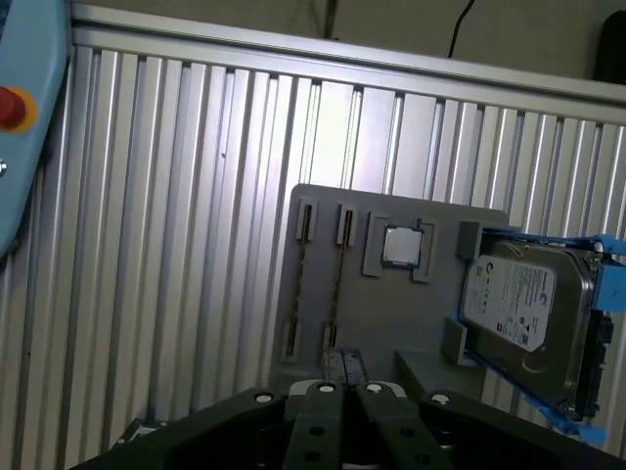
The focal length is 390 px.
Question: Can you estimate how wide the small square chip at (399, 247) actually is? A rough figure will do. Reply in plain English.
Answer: About 3 cm across.

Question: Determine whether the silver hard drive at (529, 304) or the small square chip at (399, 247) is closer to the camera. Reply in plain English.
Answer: It looks like the silver hard drive is nearer.

